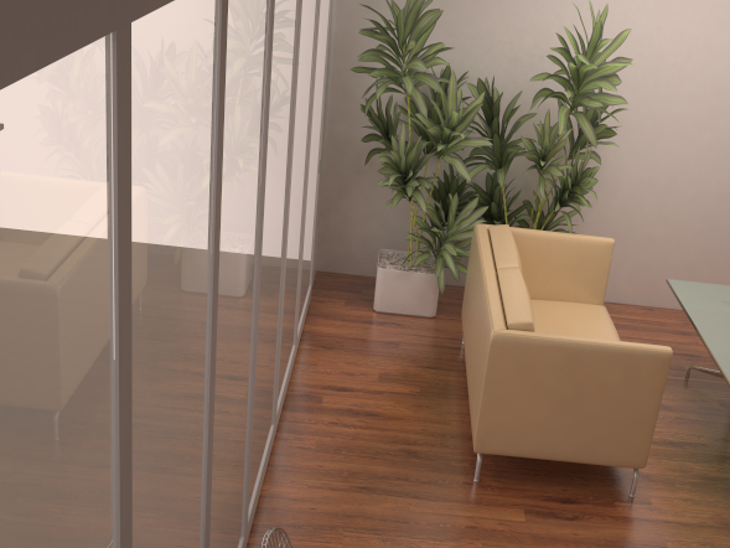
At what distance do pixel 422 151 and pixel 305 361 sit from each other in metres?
1.96

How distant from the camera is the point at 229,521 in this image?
3958 millimetres

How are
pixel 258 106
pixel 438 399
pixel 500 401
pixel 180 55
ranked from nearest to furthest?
pixel 180 55, pixel 258 106, pixel 500 401, pixel 438 399

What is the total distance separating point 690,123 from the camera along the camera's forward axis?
24.7 ft

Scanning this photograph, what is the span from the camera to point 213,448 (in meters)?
3.36

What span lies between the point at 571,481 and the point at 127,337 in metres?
3.79

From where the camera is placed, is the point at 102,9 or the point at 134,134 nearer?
the point at 102,9

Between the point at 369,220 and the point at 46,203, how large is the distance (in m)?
6.37

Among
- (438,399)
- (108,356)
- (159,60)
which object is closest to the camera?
(108,356)

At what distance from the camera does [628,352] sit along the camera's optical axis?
16.5 feet

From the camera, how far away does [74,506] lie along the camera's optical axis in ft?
5.83

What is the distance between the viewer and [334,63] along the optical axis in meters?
7.53

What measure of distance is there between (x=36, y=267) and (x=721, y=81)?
670cm

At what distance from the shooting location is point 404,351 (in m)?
6.76

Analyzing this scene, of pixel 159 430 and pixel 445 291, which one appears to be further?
pixel 445 291

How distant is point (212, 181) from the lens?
290 cm

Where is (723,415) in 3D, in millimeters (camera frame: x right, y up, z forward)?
(2107, -829, 6296)

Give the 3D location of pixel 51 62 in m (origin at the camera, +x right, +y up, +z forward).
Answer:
(-0.40, 0.27, 1.47)

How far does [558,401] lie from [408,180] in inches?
91.1

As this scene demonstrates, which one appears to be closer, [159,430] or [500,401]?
[159,430]

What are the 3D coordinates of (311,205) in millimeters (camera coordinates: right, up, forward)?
(-319, 409, 6742)

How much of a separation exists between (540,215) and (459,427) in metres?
2.05

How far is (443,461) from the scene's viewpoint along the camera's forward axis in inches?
215
